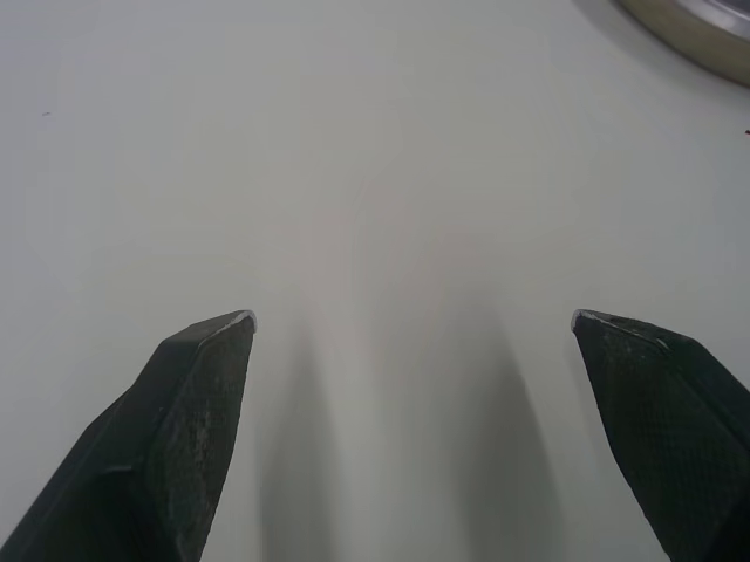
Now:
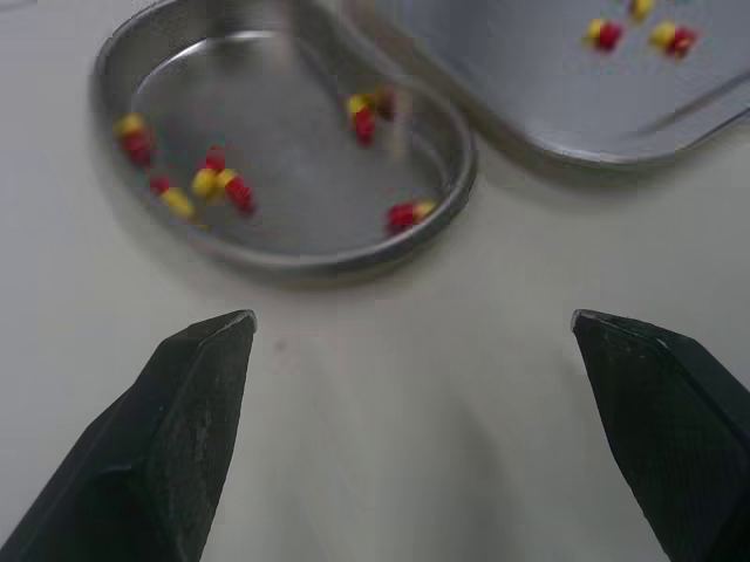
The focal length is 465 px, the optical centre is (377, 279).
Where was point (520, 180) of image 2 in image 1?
out of view
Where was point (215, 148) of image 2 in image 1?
out of view
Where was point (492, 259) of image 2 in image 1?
out of view
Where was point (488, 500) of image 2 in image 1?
out of view
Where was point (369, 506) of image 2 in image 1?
out of view
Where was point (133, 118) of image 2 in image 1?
out of view
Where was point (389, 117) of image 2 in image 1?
out of view
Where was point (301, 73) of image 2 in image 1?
out of view
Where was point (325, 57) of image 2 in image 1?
out of view
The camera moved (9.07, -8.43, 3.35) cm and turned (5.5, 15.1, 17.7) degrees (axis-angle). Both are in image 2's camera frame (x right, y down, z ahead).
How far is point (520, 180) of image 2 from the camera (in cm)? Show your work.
Same point in image 1: out of view, so can't triangulate
Depth by eye ≈ 18.4 cm
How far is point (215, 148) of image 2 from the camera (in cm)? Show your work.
Same point in image 1: out of view, so can't triangulate
Depth by eye ≈ 19.2 cm
